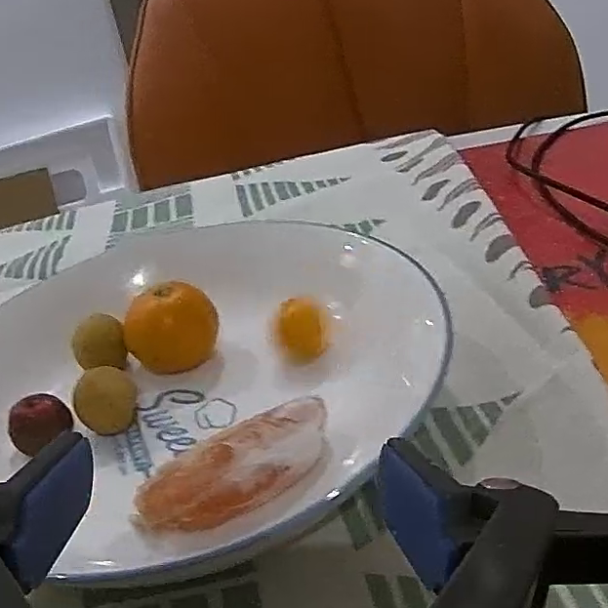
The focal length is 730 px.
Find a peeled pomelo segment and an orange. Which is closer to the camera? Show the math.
Peeled pomelo segment: at (261, 456), depth ≈ 21.8 cm
Orange: at (169, 323), depth ≈ 29.0 cm
Comparison: 21.8 < 29.0
Closer to the camera: peeled pomelo segment
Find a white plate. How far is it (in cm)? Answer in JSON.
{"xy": [385, 363], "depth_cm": 24.5}
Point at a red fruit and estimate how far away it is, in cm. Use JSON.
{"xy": [39, 416], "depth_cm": 26.7}
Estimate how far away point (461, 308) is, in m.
0.285
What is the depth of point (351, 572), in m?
0.196
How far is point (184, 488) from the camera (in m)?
0.212
